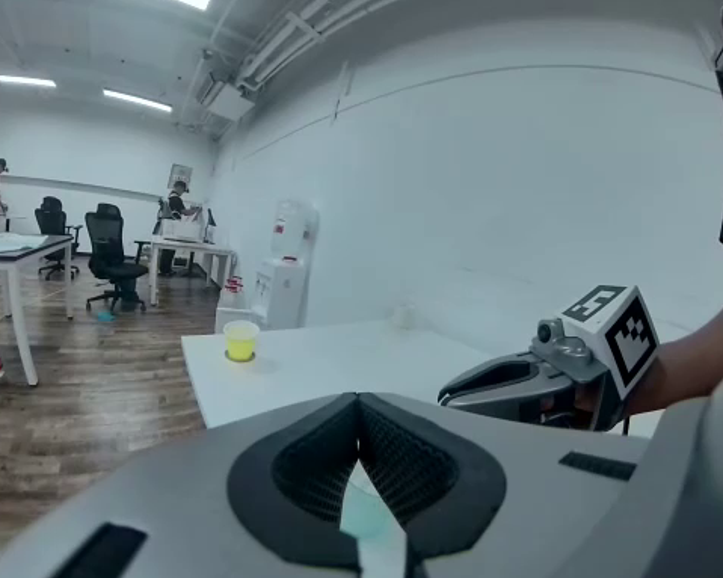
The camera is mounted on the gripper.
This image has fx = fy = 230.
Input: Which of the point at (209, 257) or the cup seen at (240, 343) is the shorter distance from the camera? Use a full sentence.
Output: Of the point at (209, 257) and the cup seen at (240, 343), the lower depth value goes to the cup seen at (240, 343).
